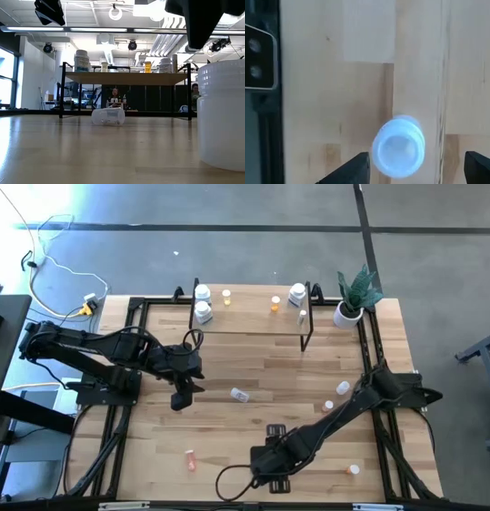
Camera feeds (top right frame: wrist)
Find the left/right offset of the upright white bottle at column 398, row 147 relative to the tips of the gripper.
left: 1.1 cm
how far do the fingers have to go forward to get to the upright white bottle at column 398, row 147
2.1 cm
